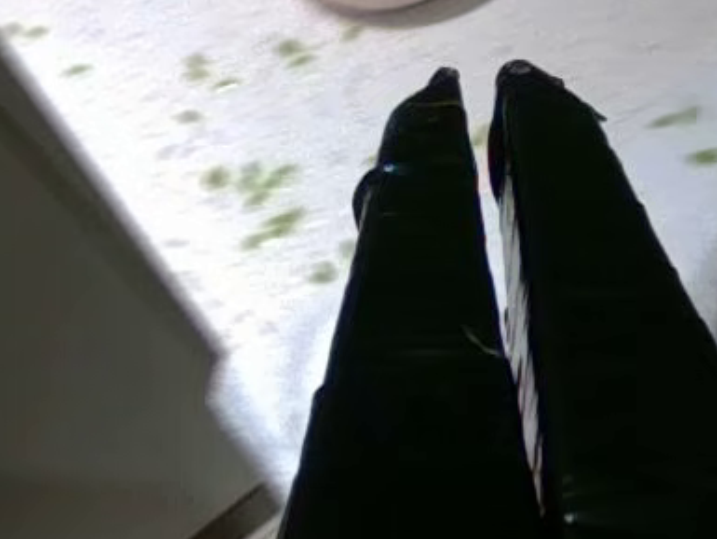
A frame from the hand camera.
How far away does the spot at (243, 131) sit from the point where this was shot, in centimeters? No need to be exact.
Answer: 50 cm.
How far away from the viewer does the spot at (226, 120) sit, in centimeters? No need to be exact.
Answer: 50 cm.
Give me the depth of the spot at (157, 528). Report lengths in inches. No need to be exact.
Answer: 46 in.
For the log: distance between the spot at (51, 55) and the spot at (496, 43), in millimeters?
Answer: 207 mm.
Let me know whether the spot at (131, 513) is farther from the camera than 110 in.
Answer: No.
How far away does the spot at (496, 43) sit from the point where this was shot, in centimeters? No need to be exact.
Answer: 49 cm.
